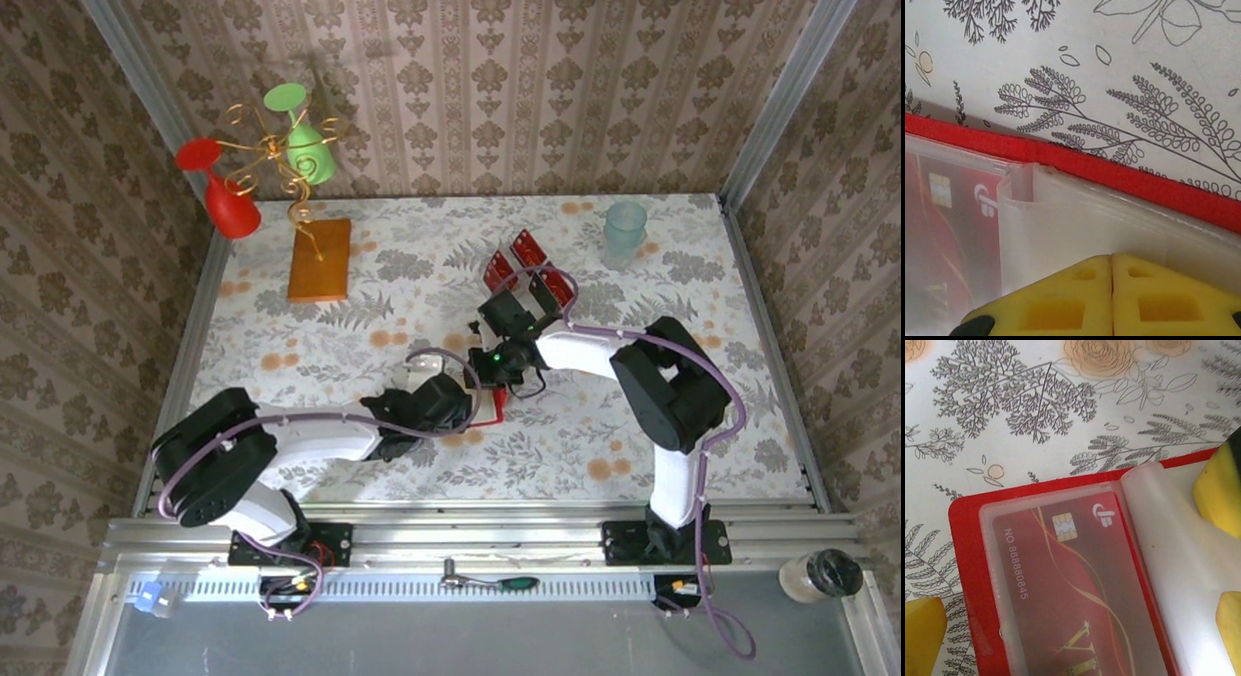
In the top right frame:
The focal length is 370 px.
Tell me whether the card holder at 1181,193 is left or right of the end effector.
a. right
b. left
a
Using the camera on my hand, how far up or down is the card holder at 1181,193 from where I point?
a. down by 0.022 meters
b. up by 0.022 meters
b
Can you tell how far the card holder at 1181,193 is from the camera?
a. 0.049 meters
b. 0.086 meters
b
